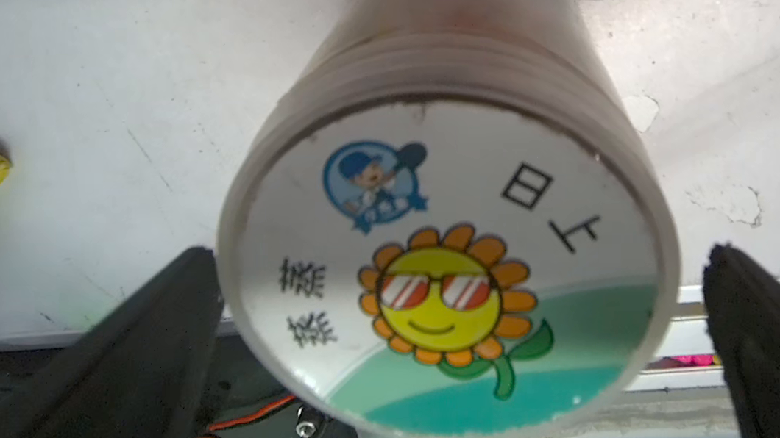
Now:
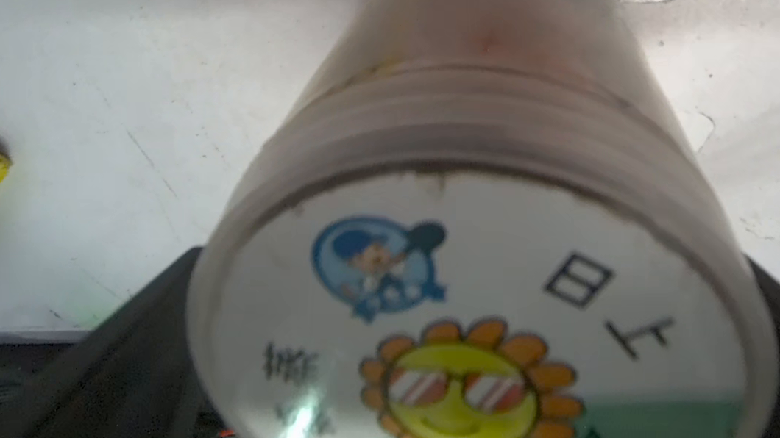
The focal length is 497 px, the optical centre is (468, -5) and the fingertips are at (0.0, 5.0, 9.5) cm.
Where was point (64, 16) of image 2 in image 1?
[71, 21]
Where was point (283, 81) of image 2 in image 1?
[277, 77]
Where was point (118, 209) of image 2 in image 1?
[115, 207]
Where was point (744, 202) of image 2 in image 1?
[688, 176]
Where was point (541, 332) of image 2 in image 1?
[501, 233]
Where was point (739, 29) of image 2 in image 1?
[675, 21]
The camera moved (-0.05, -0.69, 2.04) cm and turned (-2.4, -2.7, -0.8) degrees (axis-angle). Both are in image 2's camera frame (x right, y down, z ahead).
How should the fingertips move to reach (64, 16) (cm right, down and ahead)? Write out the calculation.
Same point in image 1: (71, 21)
Lens distortion: small
With the camera's turn undone = (71, 21) rotated by (2.4, 2.7, 0.8) degrees = (108, -6)
Shift in x = 108 − 64 = 44 px
Pixels from centre = 108 − 468 = -360 px
Depth = (focal length × move right − pixels from centre × move ahead) / shift = (497 × (-0.05) − (-360) × 2.04) / 44 = (-24.85 − (-734.4)) / 44 = 709.55 / 44 = 16.1 cm
Right of the camera = (x − centre x) × depth / focal length = (64 − 468) × 16.1 / 497 = -13.1 cm
Down from the camera = (y − centre y) × depth / focal length = (16 − (-5)) × 16.1 / 497 = 0.7 cm
From the fingertips = (right, down, depth) − fingertips = (-13.1, 0.7, 16.1) − (0.0, 5.0, 9.5) = (-13.1, -4.3, 6.6) cm
Would closing now pinch that exact spot? no
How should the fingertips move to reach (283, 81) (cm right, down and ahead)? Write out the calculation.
Same point in image 1: (277, 77)
Lens distortion: small
With the camera's turn undone = (277, 77) rotated by (2.4, 2.7, 0.8) degrees = (303, 52)
Shift in y = 52 − 81 = -29 px
Pixels from centre = 52 − (-5) = 57 px
Depth = (focal length × move down − pixels from centre × move ahead) / shift = (497 × (-0.69) − 57 × 2.04) / (-29) = (-342.93 − 116.28) / (-29) = -459.21 / (-29) = 15.8 cm
Right of the camera = (x − centre x) × depth / focal length = (283 − 468) × 15.8 / 497 = -5.9 cm
Down from the camera = (y − centre y) × depth / focal length = (81 − (-5)) × 15.8 / 497 = 2.7 cm
From the fingertips = (right, down, depth) − fingertips = (-5.9, 2.7, 15.8) − (0.0, 5.0, 9.5) = (-5.9, -2.3, 6.3) cm
Would closing now pinch that exact spot? no
